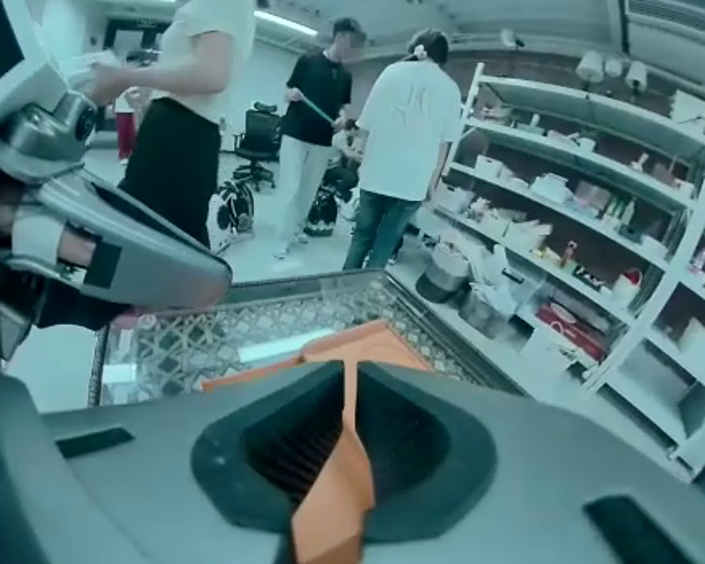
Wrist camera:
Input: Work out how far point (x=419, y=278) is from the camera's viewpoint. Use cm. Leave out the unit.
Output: 194.3
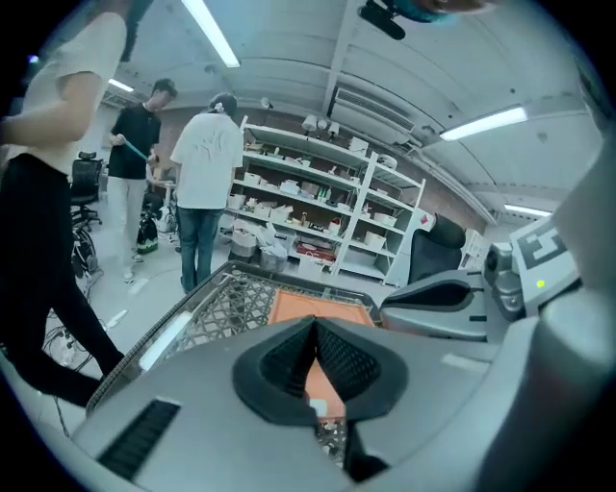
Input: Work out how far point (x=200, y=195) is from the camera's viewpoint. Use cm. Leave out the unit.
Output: 78.6
